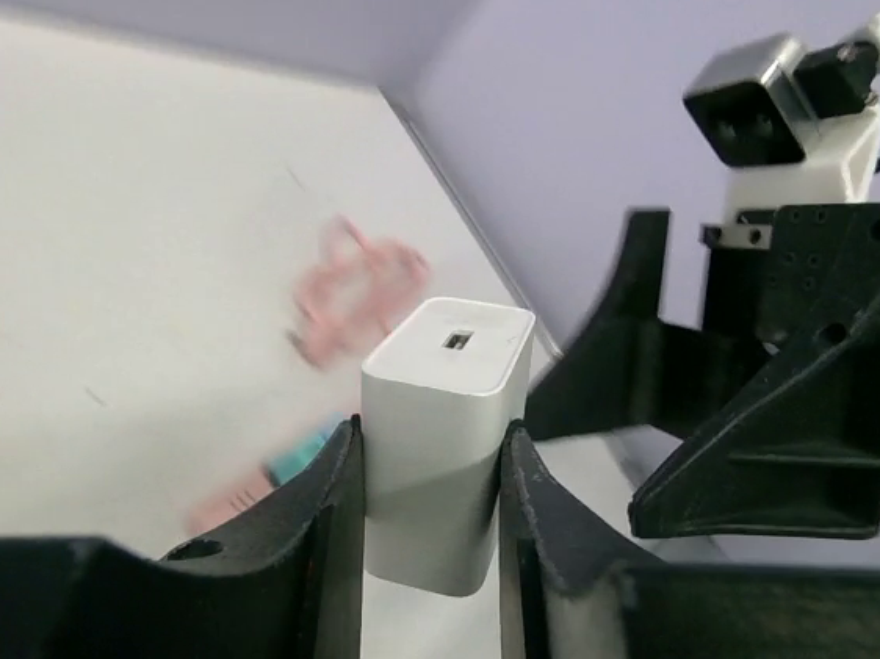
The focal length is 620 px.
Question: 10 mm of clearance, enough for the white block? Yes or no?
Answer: no

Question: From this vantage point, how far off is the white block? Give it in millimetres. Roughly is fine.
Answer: approx. 123 mm

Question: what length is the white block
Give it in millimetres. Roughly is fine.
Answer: approx. 72 mm

